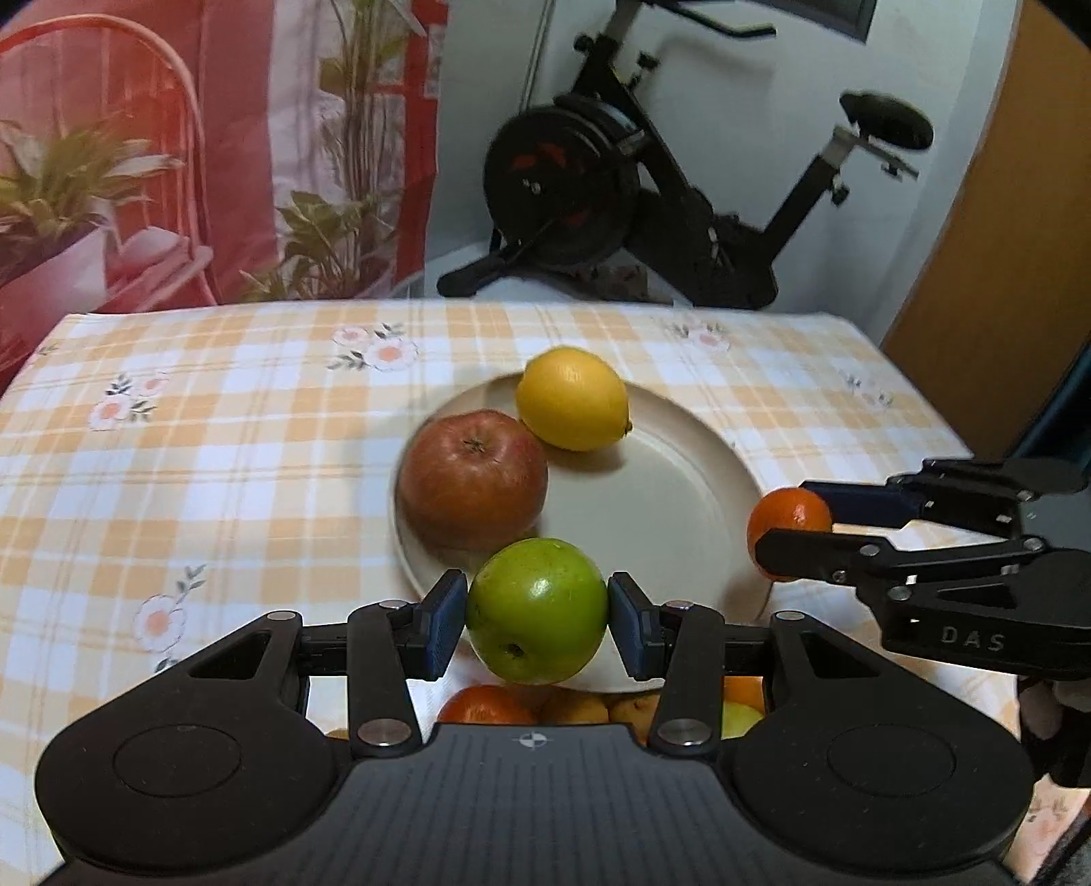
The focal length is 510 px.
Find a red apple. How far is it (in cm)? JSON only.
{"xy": [472, 478], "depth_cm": 20.6}
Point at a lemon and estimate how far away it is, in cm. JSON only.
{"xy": [571, 397], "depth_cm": 26.4}
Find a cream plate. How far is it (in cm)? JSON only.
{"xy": [654, 517], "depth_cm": 27.2}
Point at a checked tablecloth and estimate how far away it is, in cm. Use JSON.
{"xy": [225, 436], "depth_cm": 26.8}
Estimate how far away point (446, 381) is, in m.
0.331
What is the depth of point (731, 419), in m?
0.348
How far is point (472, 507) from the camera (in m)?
0.207
